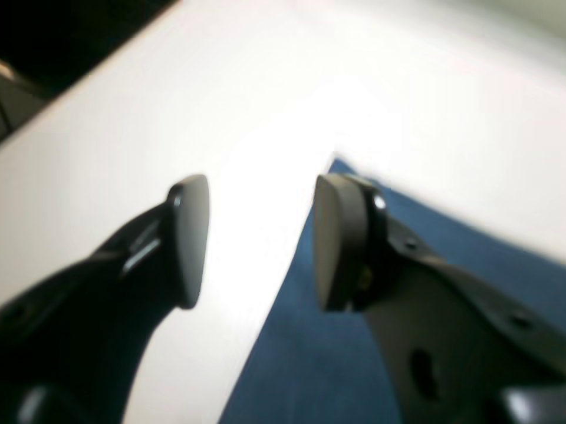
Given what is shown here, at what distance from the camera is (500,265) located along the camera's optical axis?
284 millimetres

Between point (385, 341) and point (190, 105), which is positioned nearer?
point (385, 341)

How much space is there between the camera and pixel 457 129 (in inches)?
14.80

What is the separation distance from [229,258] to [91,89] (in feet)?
0.87

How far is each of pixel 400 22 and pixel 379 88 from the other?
0.19 meters

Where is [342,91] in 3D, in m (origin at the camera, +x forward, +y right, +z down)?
(0.393, 0.071, -0.146)

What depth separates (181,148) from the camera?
31.8 centimetres

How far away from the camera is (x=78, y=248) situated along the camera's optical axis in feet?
0.81

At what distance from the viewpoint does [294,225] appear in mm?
283

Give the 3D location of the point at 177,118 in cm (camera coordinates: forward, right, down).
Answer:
(34.1, -11.5, -10.1)

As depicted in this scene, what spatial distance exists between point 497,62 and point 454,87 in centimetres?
11.1

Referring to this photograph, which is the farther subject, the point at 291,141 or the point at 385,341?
the point at 291,141

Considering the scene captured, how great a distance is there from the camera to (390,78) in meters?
0.42

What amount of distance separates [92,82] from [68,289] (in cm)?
38.5

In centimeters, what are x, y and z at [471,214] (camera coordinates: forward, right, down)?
(31.1, 17.7, 0.3)

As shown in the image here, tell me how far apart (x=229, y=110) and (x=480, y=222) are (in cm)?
27.7

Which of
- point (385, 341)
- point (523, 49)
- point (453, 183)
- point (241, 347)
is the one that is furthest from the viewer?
point (523, 49)

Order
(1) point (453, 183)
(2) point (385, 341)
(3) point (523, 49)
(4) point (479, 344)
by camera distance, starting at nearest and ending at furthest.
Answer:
(4) point (479, 344) < (2) point (385, 341) < (1) point (453, 183) < (3) point (523, 49)

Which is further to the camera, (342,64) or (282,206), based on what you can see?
(342,64)

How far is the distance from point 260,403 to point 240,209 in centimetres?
15.2

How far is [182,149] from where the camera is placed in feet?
1.04

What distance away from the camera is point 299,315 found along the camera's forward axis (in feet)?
0.80

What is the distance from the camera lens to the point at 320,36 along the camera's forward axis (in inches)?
18.09
